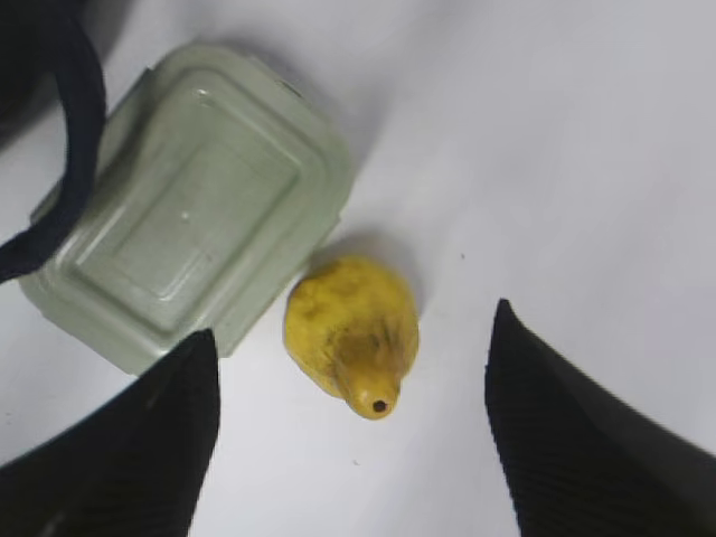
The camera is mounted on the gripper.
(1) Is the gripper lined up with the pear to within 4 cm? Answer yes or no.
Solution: no
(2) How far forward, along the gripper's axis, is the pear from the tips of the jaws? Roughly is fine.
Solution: Along where the gripper points, the separation between its tips and the pear is 11 cm.
